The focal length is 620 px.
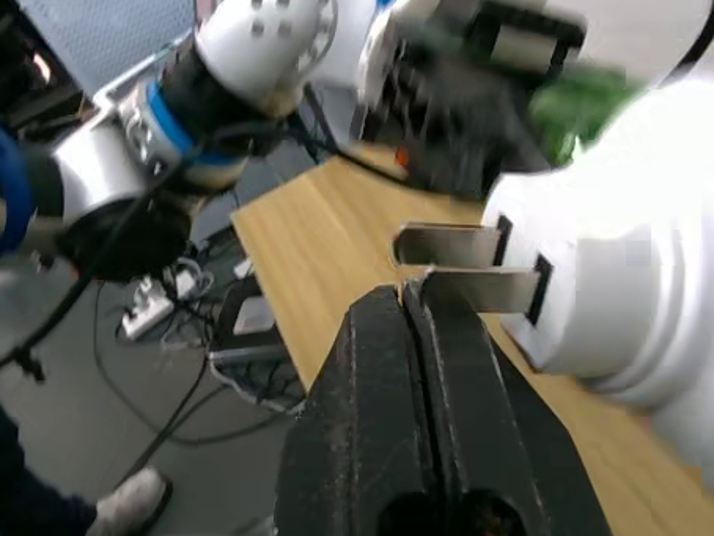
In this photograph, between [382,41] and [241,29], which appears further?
[241,29]

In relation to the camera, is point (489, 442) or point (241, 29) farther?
point (241, 29)

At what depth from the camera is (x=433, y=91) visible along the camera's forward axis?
167 mm

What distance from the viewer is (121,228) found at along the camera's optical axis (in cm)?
30.7

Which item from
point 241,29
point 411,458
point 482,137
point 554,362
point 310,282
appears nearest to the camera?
point 411,458

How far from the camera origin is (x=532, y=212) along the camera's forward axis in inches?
3.58

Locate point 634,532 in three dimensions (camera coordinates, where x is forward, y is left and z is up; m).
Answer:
(0.346, -0.152, -0.145)

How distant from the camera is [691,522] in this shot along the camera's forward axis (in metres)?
0.340

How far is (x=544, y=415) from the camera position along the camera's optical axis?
0.228 feet

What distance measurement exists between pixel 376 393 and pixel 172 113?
0.263 m

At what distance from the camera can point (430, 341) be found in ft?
0.246

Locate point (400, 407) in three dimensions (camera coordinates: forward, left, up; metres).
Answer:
(0.067, -0.005, -0.015)

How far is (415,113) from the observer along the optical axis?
0.569 ft

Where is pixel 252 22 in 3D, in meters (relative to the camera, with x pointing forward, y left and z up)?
(0.265, 0.046, 0.108)

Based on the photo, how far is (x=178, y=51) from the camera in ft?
0.965

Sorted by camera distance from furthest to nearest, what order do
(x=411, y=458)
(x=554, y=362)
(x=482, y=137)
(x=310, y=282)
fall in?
(x=310, y=282), (x=482, y=137), (x=554, y=362), (x=411, y=458)

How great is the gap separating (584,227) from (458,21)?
117 mm

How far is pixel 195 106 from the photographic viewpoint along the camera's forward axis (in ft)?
0.962

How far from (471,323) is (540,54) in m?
0.125

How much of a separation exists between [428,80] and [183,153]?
17.4 cm

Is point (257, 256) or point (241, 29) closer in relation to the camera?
point (241, 29)

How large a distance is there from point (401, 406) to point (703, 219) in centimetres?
4.4

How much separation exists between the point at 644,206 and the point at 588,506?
39mm
